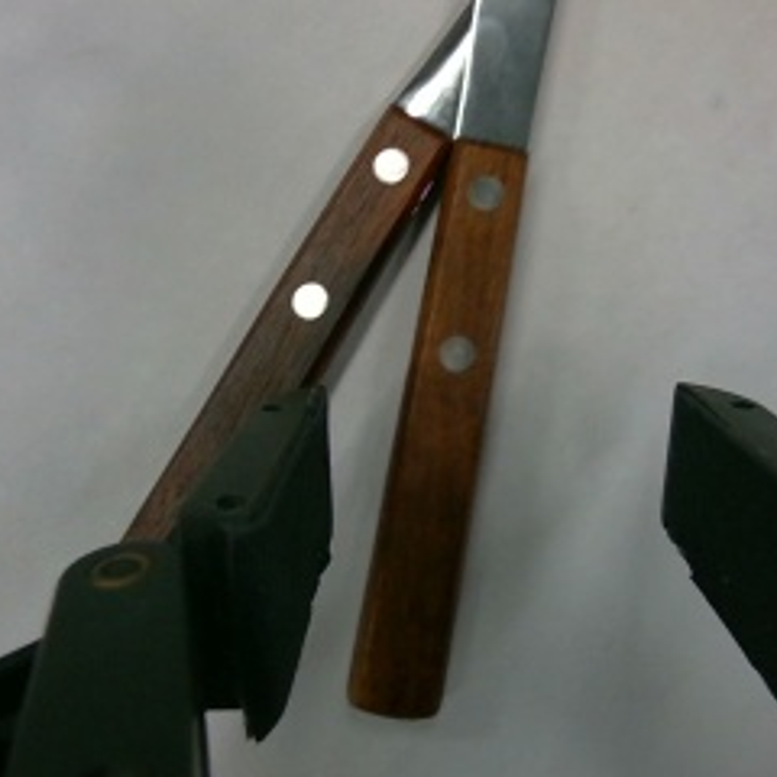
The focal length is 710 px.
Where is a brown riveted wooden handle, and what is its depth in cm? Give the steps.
Position in the image: (435, 458)
Opposite edges: (391, 712), (485, 147)
Apparent span = √((485 − 391)² + (712 − 147)²) = 573 px
True span ≈ 9.6 cm
Depth = focal length × true span ÷ apparent span = 710 × 9.6 ÷ 573 = 11.9 cm
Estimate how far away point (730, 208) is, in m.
0.130
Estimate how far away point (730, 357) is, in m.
0.129
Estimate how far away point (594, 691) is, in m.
0.125
